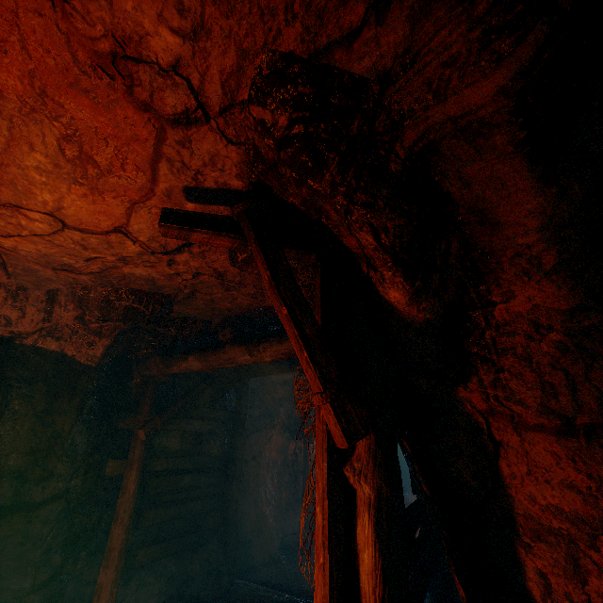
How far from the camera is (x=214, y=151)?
220 centimetres

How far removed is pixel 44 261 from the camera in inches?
138

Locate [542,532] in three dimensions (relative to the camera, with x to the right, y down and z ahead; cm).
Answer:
(131, 126, 164)

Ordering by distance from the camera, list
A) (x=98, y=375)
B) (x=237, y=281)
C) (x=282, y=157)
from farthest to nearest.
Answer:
(x=98, y=375) > (x=237, y=281) > (x=282, y=157)

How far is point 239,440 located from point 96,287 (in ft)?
15.5

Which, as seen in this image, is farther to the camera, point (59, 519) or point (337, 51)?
point (59, 519)

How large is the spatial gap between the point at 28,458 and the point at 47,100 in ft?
15.5

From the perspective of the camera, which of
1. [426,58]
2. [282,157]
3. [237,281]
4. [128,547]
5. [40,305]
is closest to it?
[426,58]

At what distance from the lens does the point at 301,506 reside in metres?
9.34

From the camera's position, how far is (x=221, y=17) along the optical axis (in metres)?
1.53

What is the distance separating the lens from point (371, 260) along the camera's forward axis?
2.14 m

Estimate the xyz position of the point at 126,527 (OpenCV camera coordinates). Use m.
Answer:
(-2.70, 3.48, 4.66)

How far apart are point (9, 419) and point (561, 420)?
5944mm

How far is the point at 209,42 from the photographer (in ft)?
5.34

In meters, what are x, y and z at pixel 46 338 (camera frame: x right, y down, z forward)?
(-3.74, 0.55, 4.43)

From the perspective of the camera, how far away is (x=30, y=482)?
13.6 feet

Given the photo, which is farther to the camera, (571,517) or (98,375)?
(98,375)

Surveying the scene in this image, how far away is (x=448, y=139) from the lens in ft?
6.04

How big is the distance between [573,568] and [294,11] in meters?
3.10

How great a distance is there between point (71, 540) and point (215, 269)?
4.70 m

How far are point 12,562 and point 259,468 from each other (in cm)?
500

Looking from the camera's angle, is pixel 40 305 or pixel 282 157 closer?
pixel 282 157

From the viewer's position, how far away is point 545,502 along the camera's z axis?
64.9 inches
